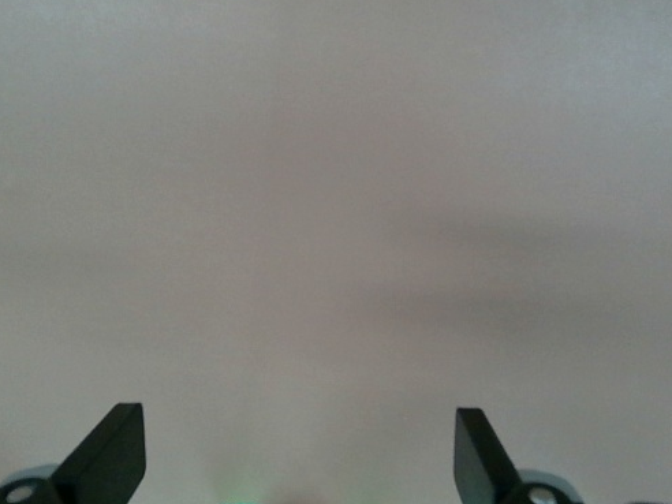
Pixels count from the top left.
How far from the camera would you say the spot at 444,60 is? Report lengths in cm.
about 55.0 cm
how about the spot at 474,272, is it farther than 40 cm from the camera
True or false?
true
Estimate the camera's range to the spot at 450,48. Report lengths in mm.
about 546 mm
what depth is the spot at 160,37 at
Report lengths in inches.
about 21.0 in
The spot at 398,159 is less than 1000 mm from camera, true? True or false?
true
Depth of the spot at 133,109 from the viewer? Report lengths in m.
about 0.556 m
